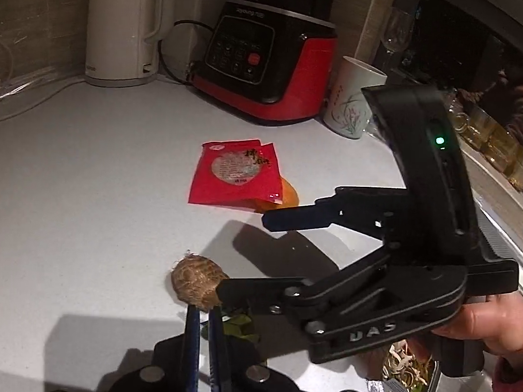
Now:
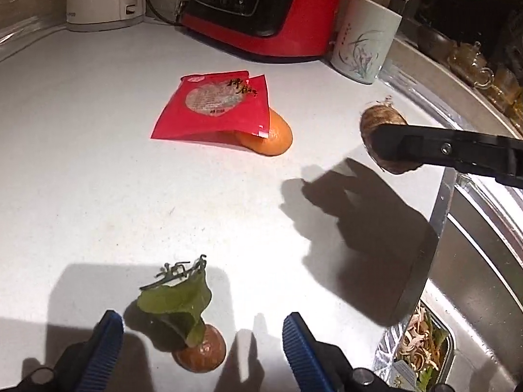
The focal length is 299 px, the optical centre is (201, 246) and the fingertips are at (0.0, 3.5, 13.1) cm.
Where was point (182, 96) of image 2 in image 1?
[208, 164]
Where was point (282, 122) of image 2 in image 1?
[290, 188]
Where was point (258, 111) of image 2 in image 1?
[273, 180]
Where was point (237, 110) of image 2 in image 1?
[256, 180]
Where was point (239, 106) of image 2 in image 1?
[258, 176]
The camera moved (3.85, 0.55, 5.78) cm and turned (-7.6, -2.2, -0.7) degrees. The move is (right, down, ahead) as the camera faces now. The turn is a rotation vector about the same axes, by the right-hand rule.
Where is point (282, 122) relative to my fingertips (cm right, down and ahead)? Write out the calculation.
Same point in image 1: (290, 188)
Lens distortion: large, but it has little effect on this depth
Corrected for the turn = (290, 188) rotated by (7.6, 2.2, 0.7) degrees = (307, 146)
Shift in x = 307 − 282 = 25 px
Pixels from centre = 307 − 201 = 106 px
Depth = (focal length × move right − pixels from centre × move ahead) / shift = (299 × 3.85 − 106 × 5.78) / 25 = (1151.15 − 612.68) / 25 = 538.47 / 25 = 21.5 cm
Right of the camera ≈ 6.4 cm
Down from the camera ≈ -9.8 cm
Offset = (right, down, depth) − fingertips = (6.4, -9.8, 21.5) − (0.0, 3.5, 13.1) = (6.4, -13.3, 8.4) cm
Between the fingers? no
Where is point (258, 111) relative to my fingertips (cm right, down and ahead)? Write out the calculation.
Same point in image 1: (273, 180)
Lens distortion: large, but it has little effect on this depth
Corrected for the turn = (273, 180) rotated by (7.6, 2.2, 0.7) degrees = (289, 137)
Shift in x = 289 − 258 = 31 px
Pixels from centre = 289 − 201 = 88 px
Depth = (focal length × move right − pixels from centre × move ahead) / shift = (299 × 3.85 − 88 × 5.78) / 31 = (1151.15 − 508.64) / 31 = 642.51 / 31 = 20.7 cm
Right of the camera ≈ 4.3 cm
Down from the camera ≈ -10.3 cm
Offset = (right, down, depth) − fingertips = (4.3, -10.3, 20.7) − (0.0, 3.5, 13.1) = (4.3, -13.8, 7.6) cm
Between the fingers? no
